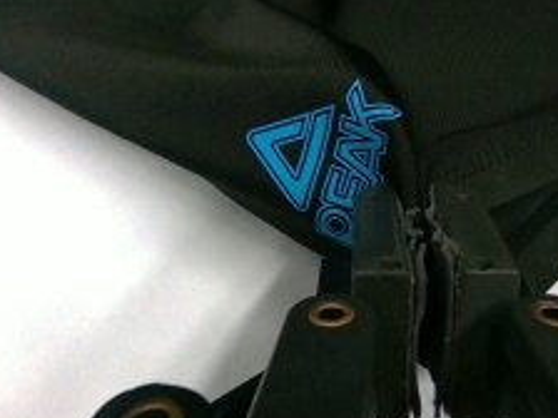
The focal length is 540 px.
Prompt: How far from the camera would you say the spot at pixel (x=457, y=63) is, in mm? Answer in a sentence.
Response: The camera is separated from the spot at pixel (x=457, y=63) by 144 mm.

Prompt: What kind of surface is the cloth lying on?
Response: A plain white surface

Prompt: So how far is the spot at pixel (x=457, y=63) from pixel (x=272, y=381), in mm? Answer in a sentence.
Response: Going straight from the spot at pixel (x=457, y=63) to pixel (x=272, y=381) covers 114 mm.

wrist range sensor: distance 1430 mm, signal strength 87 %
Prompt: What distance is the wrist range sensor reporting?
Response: 1430 mm

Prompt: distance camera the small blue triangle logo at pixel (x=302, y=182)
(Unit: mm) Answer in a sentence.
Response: The camera is separated from the small blue triangle logo at pixel (x=302, y=182) by 119 mm.

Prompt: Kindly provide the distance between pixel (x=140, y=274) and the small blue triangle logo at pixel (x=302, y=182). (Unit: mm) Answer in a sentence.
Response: The real-world distance between pixel (x=140, y=274) and the small blue triangle logo at pixel (x=302, y=182) is approximately 49 mm.

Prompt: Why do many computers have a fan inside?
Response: The fan moves air through the computer to keep its parts from overheating.

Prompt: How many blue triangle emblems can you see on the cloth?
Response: Just one

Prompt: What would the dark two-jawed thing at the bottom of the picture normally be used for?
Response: It is a gripper, used for grasping and holding objects.

